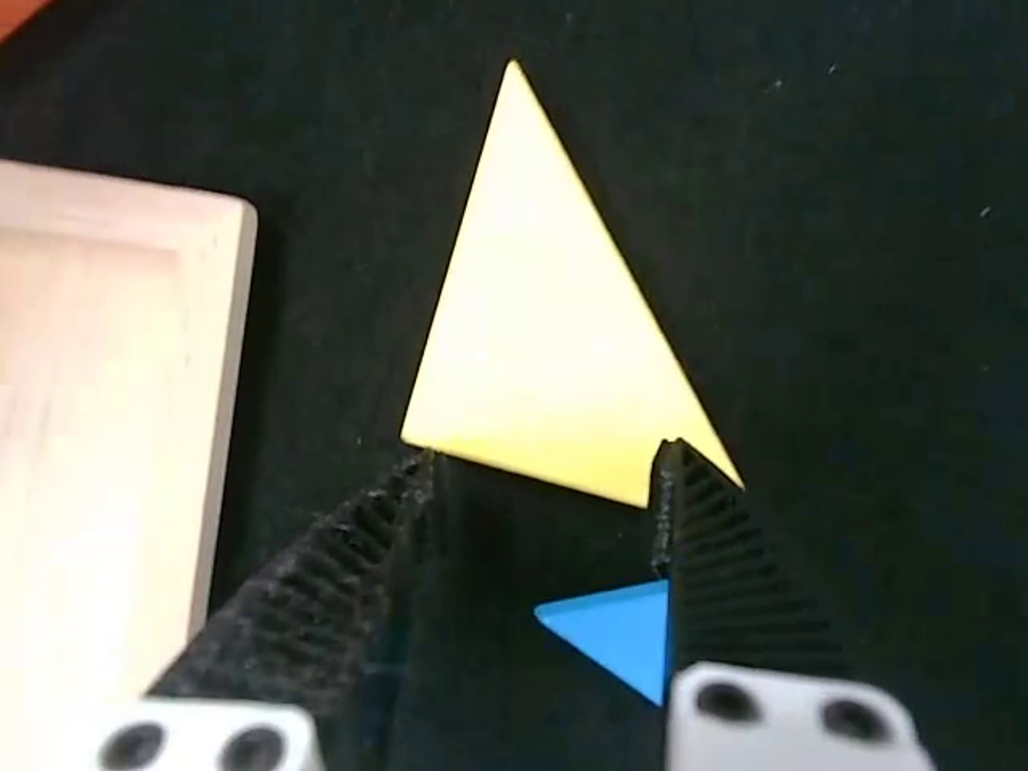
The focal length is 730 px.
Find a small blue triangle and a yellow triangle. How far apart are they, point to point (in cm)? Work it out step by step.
Small blue triangle: at (619, 635), depth ≈ 13.4 cm
Yellow triangle: at (554, 322), depth ≈ 13.6 cm
Difference across the image ≈ 5.9 cm
Depth difference = 13.6 - 13.4 = 0.2 cm
Total distance = sqrt(difference across the image^2 + depth difference^2) = sqrt(5.9^2 + 0.2^2) = 5.9 cm
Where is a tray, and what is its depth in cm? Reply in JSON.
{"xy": [97, 403], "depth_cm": 13.2}
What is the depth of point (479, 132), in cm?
13.7
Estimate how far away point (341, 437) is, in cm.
13.6
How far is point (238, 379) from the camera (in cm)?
13.5
